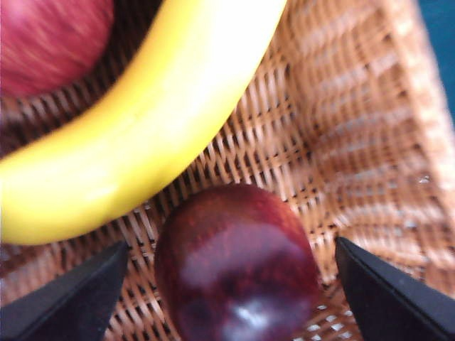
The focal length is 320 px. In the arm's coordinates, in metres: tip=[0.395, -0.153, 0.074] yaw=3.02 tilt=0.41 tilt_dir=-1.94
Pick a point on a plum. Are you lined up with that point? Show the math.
Plum: at (238, 263)
Where the gripper would land: (235, 248)
Offset right in the picture ≈ -0.001 m
Offset up in the picture ≈ -0.001 m
Picture right, in the arm's axes = (cos(yaw), sin(yaw)) = (cos(3.02), sin(3.02)) = (-0.993, 0.121)
Picture up, in the arm's axes = (-sin(yaw), cos(yaw)) = (-0.121, -0.993)
Move = offset right · picture right + offset up · picture up = -0.001 · (-0.993, 0.121) + (-0.001) · (-0.121, -0.993) = (0.001, 0.001) m
Target = tip + move = (0.395, -0.153) + (0.001, 0.001) = (0.396, -0.152) m
Distance to move = √(0.001² + 0.001²) = 0.001 m
Lined up (within 0.02 m)? 0.001 < 0.02, so yes
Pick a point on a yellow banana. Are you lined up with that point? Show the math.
Yellow banana: at (136, 135)
Where the gripper would land: (235, 248)
Offset right in the picture ≈ -0.036 m
Offset up in the picture ≈ 0.042 m
Picture right, in the arm's axes = (cos(yaw), sin(yaw)) = (cos(3.02), sin(3.02)) = (-0.993, 0.121)
Picture up, in the arm's axes = (-sin(yaw), cos(yaw)) = (-0.121, -0.993)
Move = offset right · picture right + offset up · picture up = -0.036 · (-0.993, 0.121) + 0.042 · (-0.121, -0.993) = (0.031, -0.046) m
Target = tip + move = (0.395, -0.153) + (0.031, -0.046) = (0.426, -0.199) m
Distance to move = √(0.031² + (-0.046)²) = 0.055 m
Lined up (within 0.02 m)? 0.055 ≥ 0.02, so no
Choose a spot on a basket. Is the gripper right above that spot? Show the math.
Basket: at (355, 143)
Where the gripper would land: (235, 248)
Offset right in the picture ≈ 0.053 m
Offset up in the picture ≈ 0.042 m
Picture right, in the arm's axes = (cos(yaw), sin(yaw)) = (cos(3.02), sin(3.02)) = (-0.993, 0.121)
Picture up, in the arm's axes = (-sin(yaw), cos(yaw)) = (-0.121, -0.993)
Move = offset right · picture right + offset up · picture up = 0.053 · (-0.993, 0.121) + 0.042 · (-0.121, -0.993) = (-0.058, -0.035) m
Target = tip + move = (0.395, -0.153) + (-0.058, -0.035) = (0.337, -0.188) m
Distance to move = √((-0.058)² + (-0.035)²) = 0.068 m
Lined up (within 0.02 m)? 0.068 ≥ 0.02, so no
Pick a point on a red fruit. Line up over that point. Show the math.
Red fruit: at (50, 39)
Where the gripper would land: (235, 248)
Offset right in the picture ≈ -0.059 m
Offset up in the picture ≈ 0.070 m
Picture right, in the arm's axes = (cos(yaw), sin(yaw)) = (cos(3.02), sin(3.02)) = (-0.993, 0.121)
Picture up, in the arm's axes = (-sin(yaw), cos(yaw)) = (-0.121, -0.993)
Move = offset right · picture right + offset up · picture up = -0.059 · (-0.993, 0.121) + 0.070 · (-0.121, -0.993) = (0.050, -0.077) m
Target = tip + move = (0.395, -0.153) + (0.050, -0.077) = (0.445, -0.230) m
Distance to move = √(0.050² + (-0.077)²) = 0.092 m
Already lined up (within 0.02 m)? 0.092 ≥ 0.02, so no
